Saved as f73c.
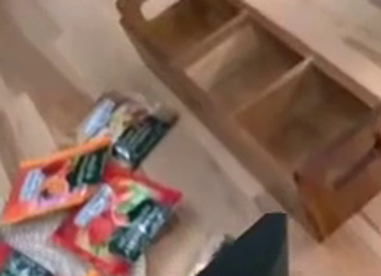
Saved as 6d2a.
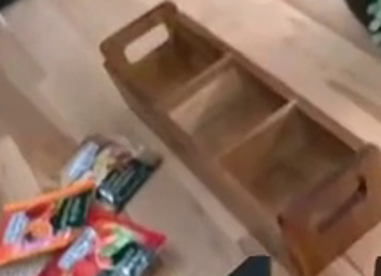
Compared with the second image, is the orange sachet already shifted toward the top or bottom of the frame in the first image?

top

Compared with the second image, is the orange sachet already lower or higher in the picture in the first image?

higher

